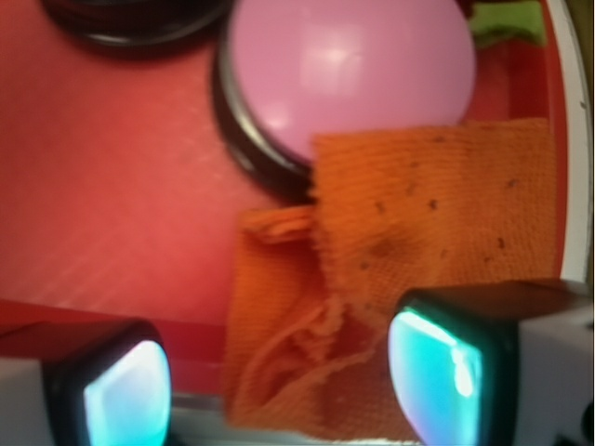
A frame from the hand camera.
Prompt: Quick sanity check: the spot at (214, 368) more than 0.074 m out from the camera? Write 1 for yes and 0 for no.
Response: 1

Prompt: In three-dimensional space, how far apart are the spot at (103, 66) and the spot at (36, 87)? (in meters) Round it. Digits only.
Response: 0.03

Prompt: The spot at (60, 300) — depth? (in meters) Round it. Digits only.
Response: 0.11

Prompt: Say the depth of the spot at (135, 203). (in meters) Round it. Digits only.
Response: 0.11

Prompt: Not the pixel distance, the real one: how far is the spot at (65, 70) from the spot at (60, 300)? (in meters) Round it. Digits only.
Response: 0.09

Prompt: Depth estimate for the spot at (143, 260), please. (in meters) Round it. Digits only.
Response: 0.11

